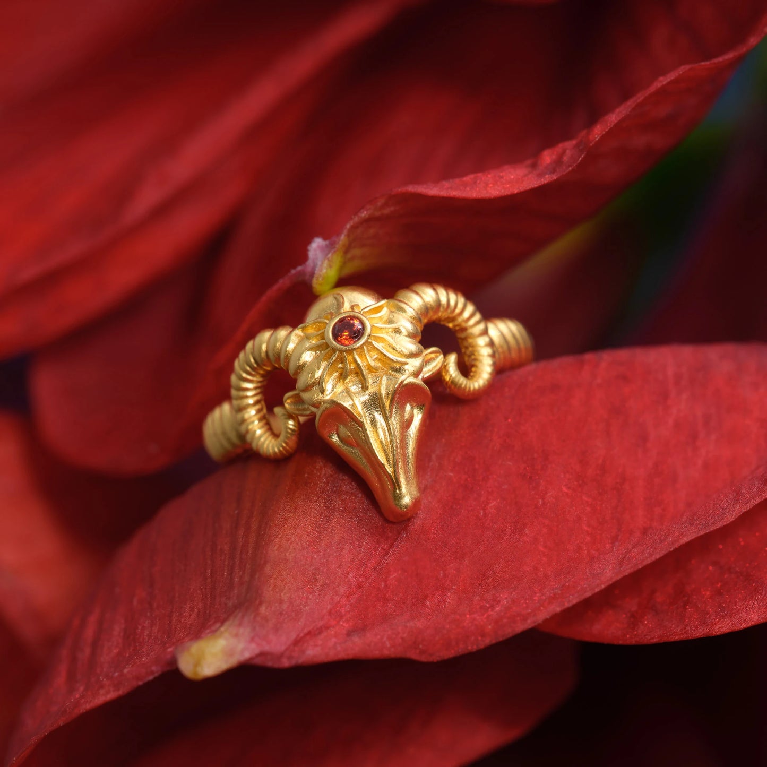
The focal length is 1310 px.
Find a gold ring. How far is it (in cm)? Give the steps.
Location: (363, 382)
Endpoints: (203, 433), (525, 330)
Apparent span = sqrt((525 - 203)^2 + (433 - 330)^2) = 338 px
Actual span: about 2.1 cm
Depth = focal length * actual span / apparent span = 1310 * 2.1 / 338 = 8.1 cm
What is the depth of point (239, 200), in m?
0.105
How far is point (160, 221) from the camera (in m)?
0.102
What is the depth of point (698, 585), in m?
0.078
